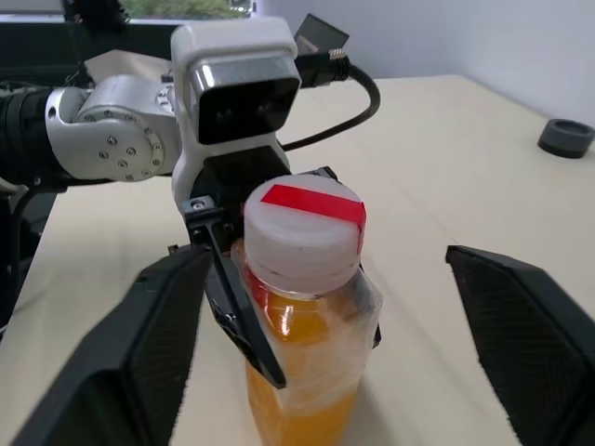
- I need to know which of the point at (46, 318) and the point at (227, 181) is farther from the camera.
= point at (46, 318)
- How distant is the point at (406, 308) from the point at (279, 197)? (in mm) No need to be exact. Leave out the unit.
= 219
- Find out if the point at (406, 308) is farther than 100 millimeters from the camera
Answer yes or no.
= yes
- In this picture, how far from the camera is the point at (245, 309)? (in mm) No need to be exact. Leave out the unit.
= 126
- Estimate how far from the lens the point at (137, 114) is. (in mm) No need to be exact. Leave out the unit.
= 218
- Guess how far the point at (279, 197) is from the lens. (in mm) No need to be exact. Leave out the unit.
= 122
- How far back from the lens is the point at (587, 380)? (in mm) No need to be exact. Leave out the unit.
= 57
